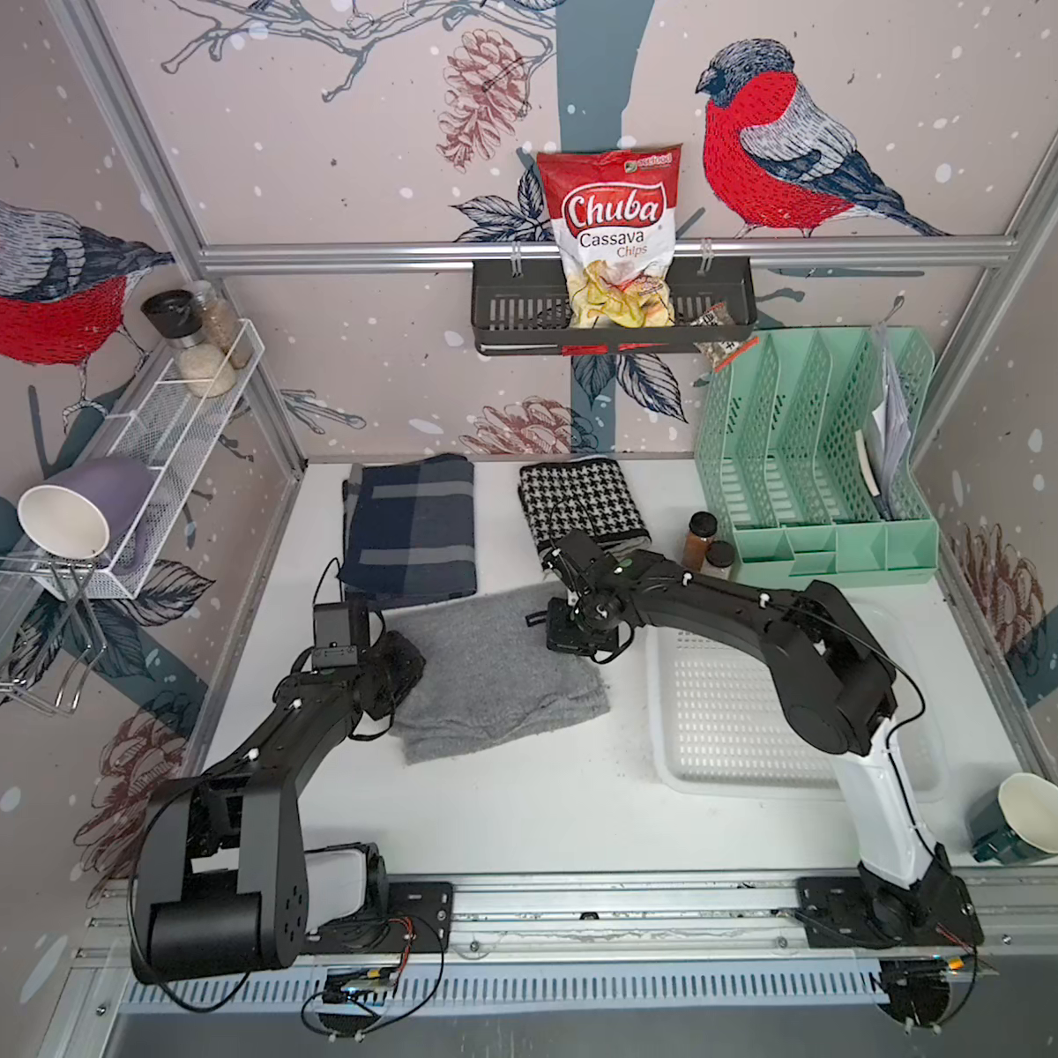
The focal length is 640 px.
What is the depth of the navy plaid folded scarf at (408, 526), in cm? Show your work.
Edge pixels: (341, 526), (474, 526)
Real size ≈ 23.2 cm
Size in the image = 474 - 341 = 133 px
Distance = focal length * real size / size in the image = 640 * 23.2 / 133 = 111.6 cm
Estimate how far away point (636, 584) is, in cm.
69.4
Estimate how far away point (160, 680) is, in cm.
89.4
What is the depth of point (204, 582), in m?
1.000
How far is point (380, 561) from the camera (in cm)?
106.0
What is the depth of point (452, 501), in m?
1.149
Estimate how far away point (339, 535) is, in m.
1.120
